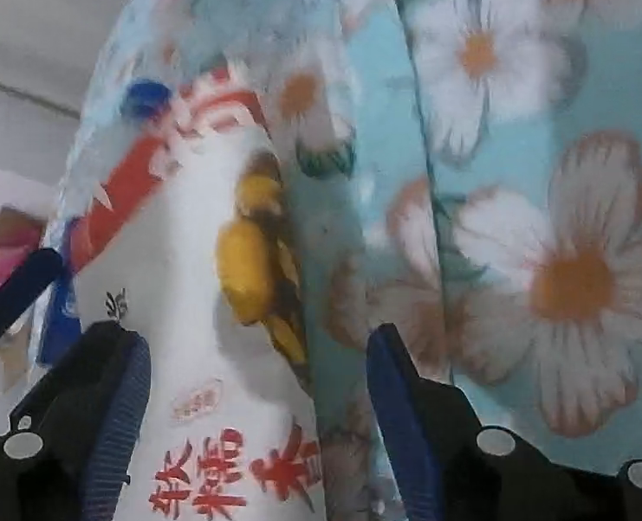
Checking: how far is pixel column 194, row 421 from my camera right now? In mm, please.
136mm.
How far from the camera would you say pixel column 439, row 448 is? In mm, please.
80mm from the camera.
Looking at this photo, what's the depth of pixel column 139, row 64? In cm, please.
Pixel column 139, row 64 sits about 43.2cm away.
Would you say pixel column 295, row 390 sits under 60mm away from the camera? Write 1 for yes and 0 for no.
0
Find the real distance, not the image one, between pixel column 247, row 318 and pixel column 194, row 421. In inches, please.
I'd say 1.3in.
